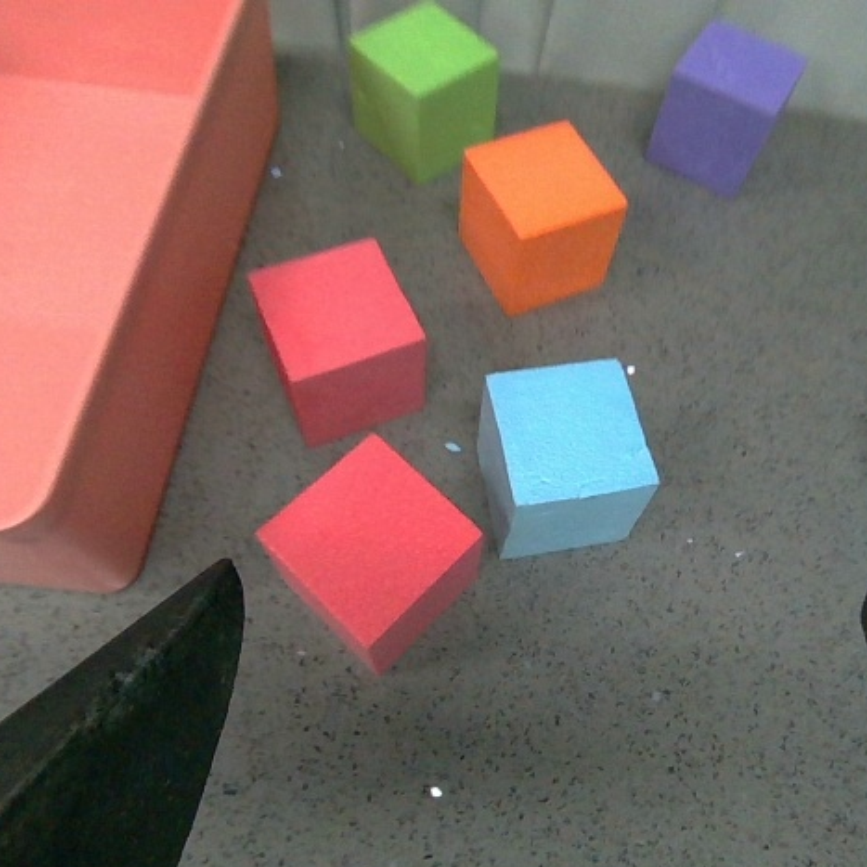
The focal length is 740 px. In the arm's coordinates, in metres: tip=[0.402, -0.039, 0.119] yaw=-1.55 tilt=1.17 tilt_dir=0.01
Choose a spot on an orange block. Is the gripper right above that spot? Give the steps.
Orange block: pixel (543, 212)
Where the gripper would land: (464, 855)
Error right in the picture ≈ 0.025 m
Error up in the picture ≈ 0.255 m
Picture right, in the arm's axes = (cos(yaw), sin(yaw)) = (cos(-1.55), sin(-1.55)) = (0.021, -1.000)
Picture up, in the arm's axes = (-sin(yaw), cos(yaw)) = (1.000, 0.021)
Move = error right × picture right + error up × picture up = 0.025 × (0.021, -1.000) + 0.255 × (1.000, 0.021) = (0.256, -0.020) m
New position = tip + move = (0.402, -0.039) + (0.256, -0.020) = (0.658, -0.059) m
Length of the move = √(0.256² + (-0.020)²) = 0.257 m
Lined up (within 0.02 m)? 0.257 ≥ 0.02, so no
